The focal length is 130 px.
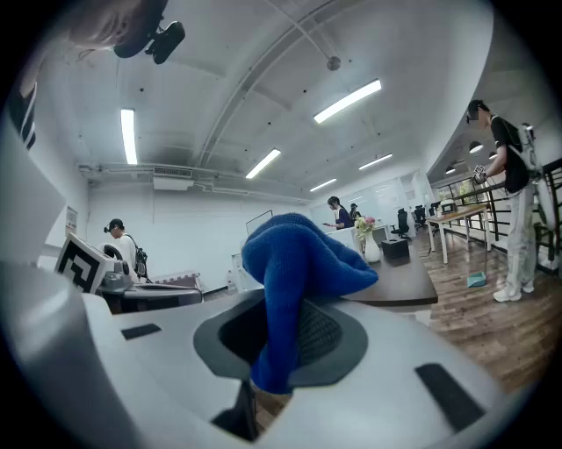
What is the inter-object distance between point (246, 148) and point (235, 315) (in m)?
4.230

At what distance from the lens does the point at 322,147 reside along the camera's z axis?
413.1cm

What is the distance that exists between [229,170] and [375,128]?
500.7 cm

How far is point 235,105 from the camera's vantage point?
1.896m

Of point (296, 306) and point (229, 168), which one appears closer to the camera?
point (296, 306)

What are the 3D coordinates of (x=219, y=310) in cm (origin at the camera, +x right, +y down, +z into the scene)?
(-3.7, 5.0, 6.5)

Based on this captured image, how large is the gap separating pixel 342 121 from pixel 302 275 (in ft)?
14.556

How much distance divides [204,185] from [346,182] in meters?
5.726

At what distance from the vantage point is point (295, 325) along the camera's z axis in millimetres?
80

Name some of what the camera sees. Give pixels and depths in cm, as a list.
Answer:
- blue cloth [293,258]: 8.1 cm

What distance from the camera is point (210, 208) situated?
3781 millimetres

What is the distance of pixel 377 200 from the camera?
4.712 metres

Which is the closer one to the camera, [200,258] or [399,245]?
[399,245]

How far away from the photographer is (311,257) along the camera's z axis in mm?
87

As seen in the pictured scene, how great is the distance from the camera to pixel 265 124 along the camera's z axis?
279.9 centimetres

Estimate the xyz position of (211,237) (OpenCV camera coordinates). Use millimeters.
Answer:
(-2120, 386, 3626)

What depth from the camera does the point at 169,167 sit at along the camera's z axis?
241.0cm

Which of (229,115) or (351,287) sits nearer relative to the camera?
(351,287)
